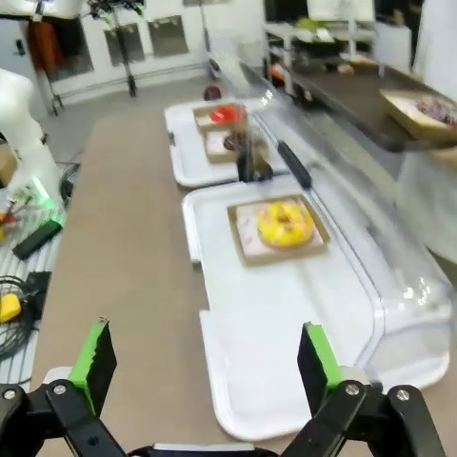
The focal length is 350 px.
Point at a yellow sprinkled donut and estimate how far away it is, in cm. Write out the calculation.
Pixel: (286, 224)
Opposite edges: (258, 225), (313, 225)
Apparent span = 313 - 258 = 55 px
Actual span ≈ 9.0 cm
Distance from the camera = focal length · actual span / apparent span = 350 · 9.0 / 55 = 57.3 cm
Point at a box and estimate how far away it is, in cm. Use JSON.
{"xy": [241, 214], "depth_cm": 60.1}
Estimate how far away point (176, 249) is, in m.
0.586
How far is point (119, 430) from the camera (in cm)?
36.5
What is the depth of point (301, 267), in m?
0.504
